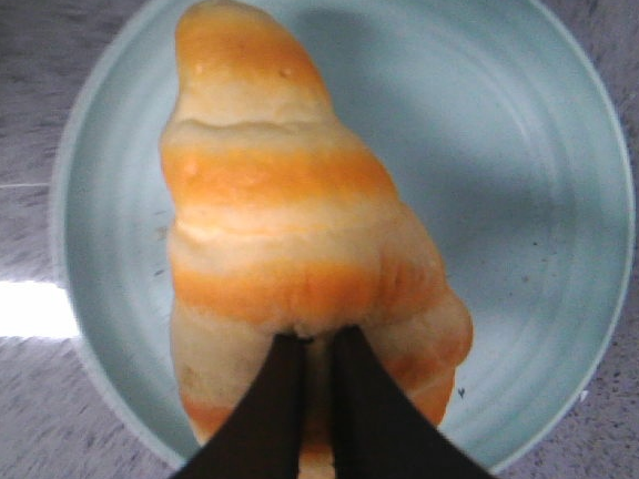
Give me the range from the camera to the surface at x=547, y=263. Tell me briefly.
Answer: Relative to the camera, the surface at x=547, y=263 sits at a depth of 0.228 metres.
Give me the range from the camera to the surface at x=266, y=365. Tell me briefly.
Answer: Relative to the camera, the surface at x=266, y=365 sits at a depth of 0.098 metres.
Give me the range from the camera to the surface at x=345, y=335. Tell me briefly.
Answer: Relative to the camera, the surface at x=345, y=335 sits at a depth of 0.109 metres.
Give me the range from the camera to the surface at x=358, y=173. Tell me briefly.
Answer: Relative to the camera, the surface at x=358, y=173 sits at a depth of 0.120 metres.
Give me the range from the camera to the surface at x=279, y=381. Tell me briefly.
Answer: Relative to the camera, the surface at x=279, y=381 sits at a depth of 0.091 metres.
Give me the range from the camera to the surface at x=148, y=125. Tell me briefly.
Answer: Relative to the camera, the surface at x=148, y=125 sits at a depth of 0.195 metres.
